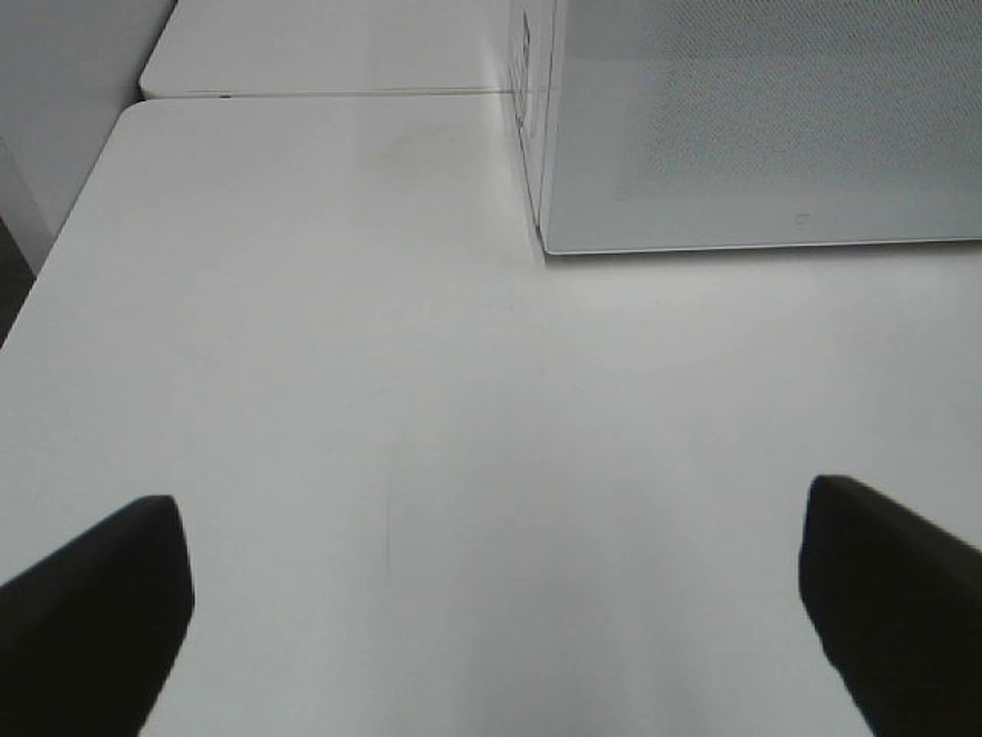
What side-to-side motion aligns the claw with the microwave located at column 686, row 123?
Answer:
It's 128 mm right.
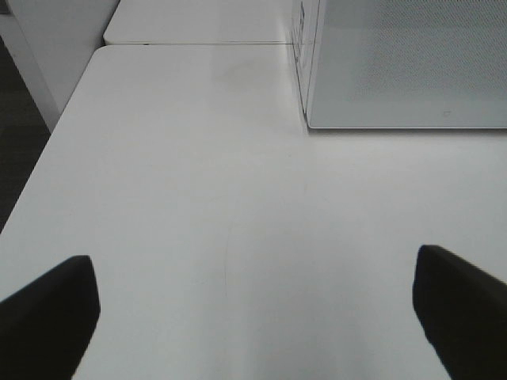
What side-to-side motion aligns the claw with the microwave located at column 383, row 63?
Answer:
It's 158 mm right.
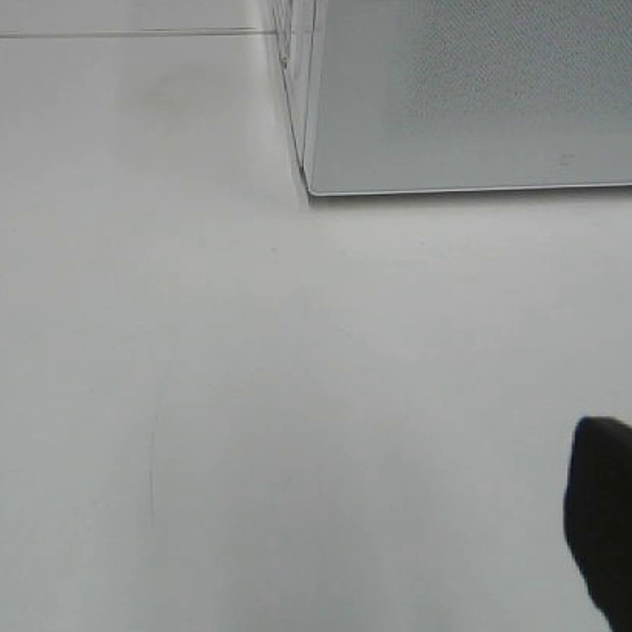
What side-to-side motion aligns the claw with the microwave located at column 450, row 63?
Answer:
It's 127 mm right.
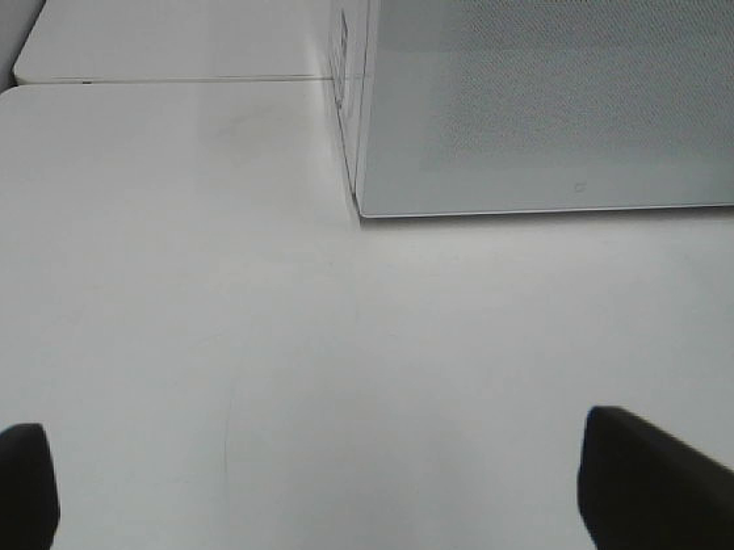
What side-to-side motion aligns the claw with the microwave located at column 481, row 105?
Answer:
It's 127 mm right.
